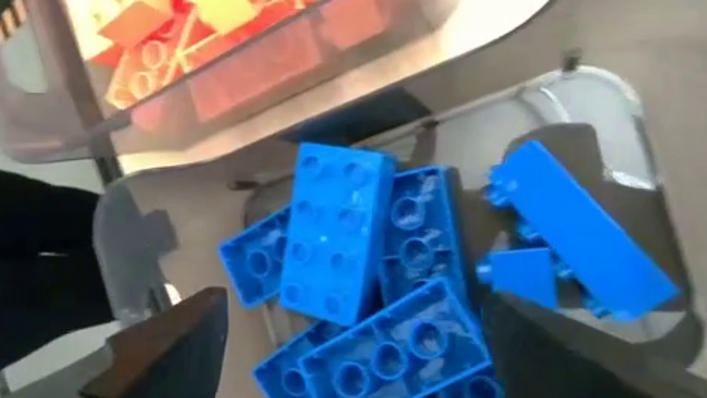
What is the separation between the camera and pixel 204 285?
25.5 centimetres

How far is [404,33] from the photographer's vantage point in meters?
0.194

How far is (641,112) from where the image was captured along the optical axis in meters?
0.185

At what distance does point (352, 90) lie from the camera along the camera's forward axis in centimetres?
22.1

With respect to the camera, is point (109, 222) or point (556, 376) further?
point (109, 222)

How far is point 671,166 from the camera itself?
0.599 feet

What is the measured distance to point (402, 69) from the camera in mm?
214

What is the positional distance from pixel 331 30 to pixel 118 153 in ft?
0.382

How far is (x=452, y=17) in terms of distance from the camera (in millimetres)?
206

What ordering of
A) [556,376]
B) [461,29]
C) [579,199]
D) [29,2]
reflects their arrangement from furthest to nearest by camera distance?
[29,2]
[461,29]
[579,199]
[556,376]

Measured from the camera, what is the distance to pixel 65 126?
21.6cm

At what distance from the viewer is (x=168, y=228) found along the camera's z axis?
26.0 centimetres

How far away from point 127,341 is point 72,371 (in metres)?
0.011

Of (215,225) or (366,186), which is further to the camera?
(215,225)

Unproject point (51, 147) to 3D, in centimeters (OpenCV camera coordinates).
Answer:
(-12.6, -2.2, 19.3)

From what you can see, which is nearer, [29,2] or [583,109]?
[583,109]

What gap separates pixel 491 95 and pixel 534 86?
16mm

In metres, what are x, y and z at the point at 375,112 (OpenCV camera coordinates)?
(0.008, -0.031, 0.181)

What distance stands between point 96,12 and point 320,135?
0.114m

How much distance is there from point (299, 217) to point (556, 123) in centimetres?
10.5

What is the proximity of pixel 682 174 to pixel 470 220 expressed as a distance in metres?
0.075

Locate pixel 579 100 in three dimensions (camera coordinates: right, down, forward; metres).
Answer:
(0.085, -0.037, 0.192)

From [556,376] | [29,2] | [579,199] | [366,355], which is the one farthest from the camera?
[29,2]
